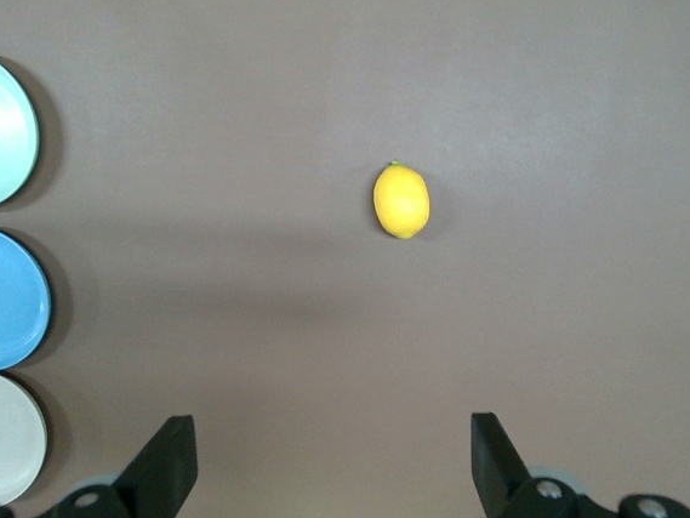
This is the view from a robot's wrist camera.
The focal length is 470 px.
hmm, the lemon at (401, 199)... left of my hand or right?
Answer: Right
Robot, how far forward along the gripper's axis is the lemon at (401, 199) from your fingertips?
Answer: About 36.6 cm
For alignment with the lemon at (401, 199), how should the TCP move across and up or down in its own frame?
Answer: Right by 5.4 cm, then up by 7.3 cm
